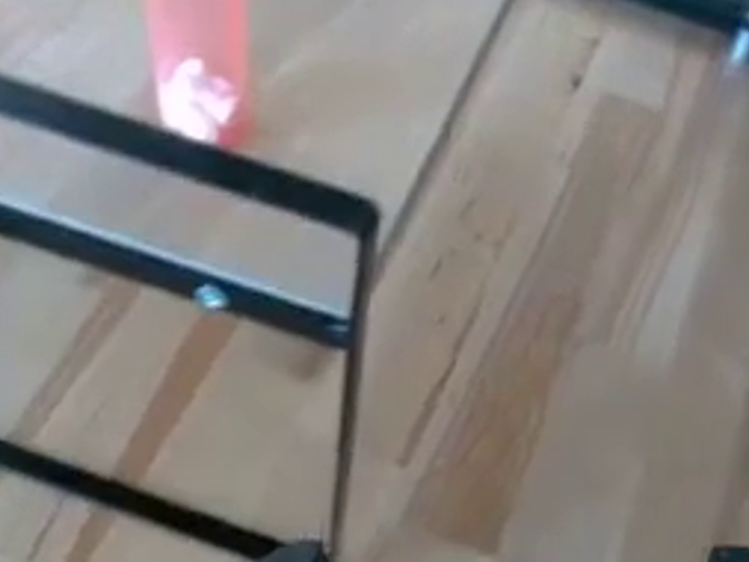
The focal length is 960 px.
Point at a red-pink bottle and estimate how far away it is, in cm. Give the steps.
Pixel: (208, 72)
Endpoints: (146, 14), (247, 14)
Size in pixels = 247 − 146 = 101 px
True size ≈ 2.3 cm
Depth = focal length × true size ÷ size in pixels = 960 × 2.3 ÷ 101 = 21.9 cm
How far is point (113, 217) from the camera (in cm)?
23.3
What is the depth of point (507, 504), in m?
0.374
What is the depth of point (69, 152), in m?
0.241
